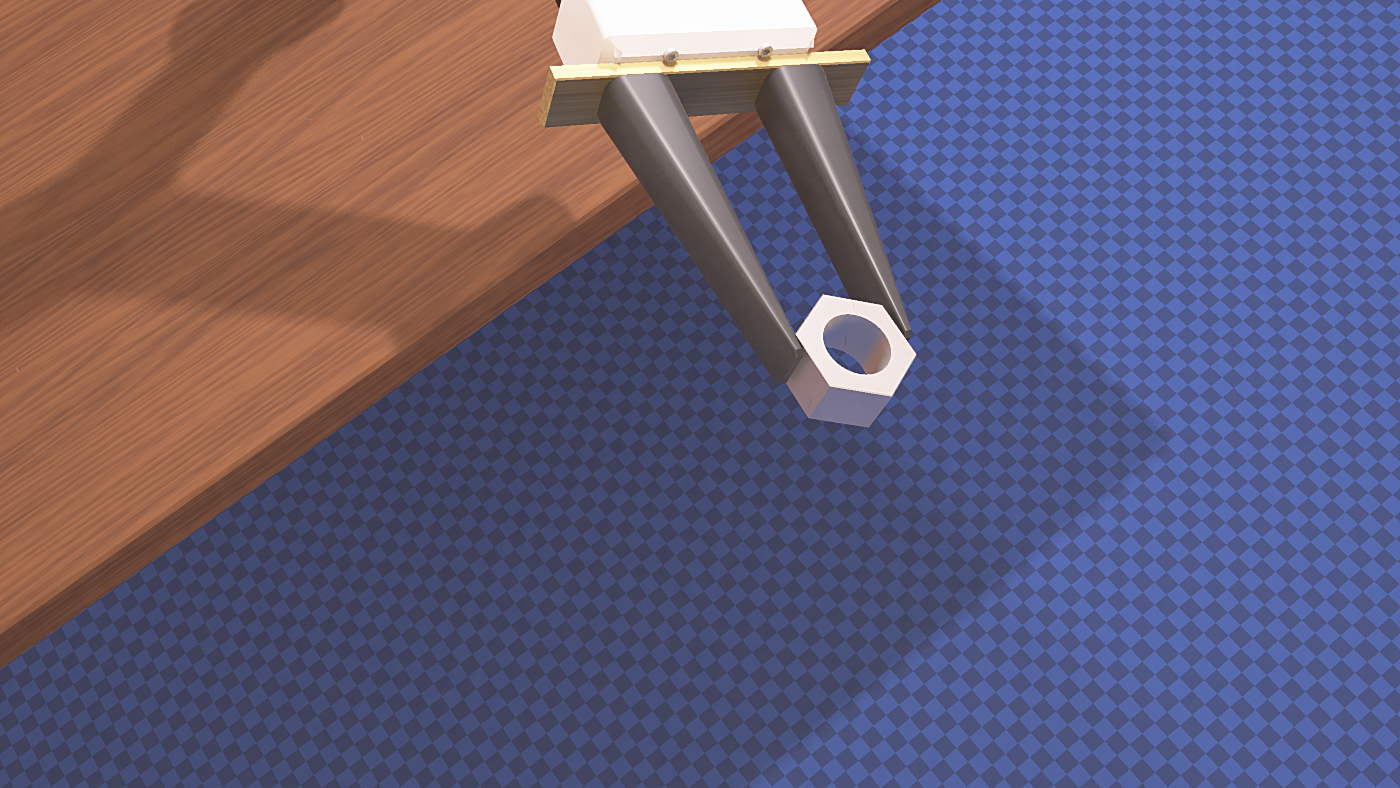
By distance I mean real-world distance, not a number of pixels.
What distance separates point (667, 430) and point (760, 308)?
91.7 centimetres

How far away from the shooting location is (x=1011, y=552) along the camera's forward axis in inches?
46.50

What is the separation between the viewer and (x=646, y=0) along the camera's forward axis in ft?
1.299

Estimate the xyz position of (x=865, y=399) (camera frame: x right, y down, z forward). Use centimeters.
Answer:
(4.6, 0.2, 34.9)

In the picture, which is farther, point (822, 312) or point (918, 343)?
point (918, 343)

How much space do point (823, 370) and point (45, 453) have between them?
0.439 metres

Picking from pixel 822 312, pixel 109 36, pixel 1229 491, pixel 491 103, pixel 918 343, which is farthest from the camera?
pixel 918 343

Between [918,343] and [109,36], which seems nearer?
[109,36]

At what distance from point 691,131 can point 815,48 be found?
0.296 meters

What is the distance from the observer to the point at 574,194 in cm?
63.2

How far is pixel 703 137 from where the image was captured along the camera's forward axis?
25.15 inches

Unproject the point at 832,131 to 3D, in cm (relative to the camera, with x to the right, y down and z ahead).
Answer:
(4.2, -8.3, 39.8)

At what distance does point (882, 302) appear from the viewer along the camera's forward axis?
37.0 cm

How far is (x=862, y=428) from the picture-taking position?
1.246 metres

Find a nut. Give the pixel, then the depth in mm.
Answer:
(863,342), 368 mm

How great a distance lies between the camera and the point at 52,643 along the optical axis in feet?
4.100

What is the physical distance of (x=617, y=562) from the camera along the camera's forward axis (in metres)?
1.219

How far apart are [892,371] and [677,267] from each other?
3.277 ft
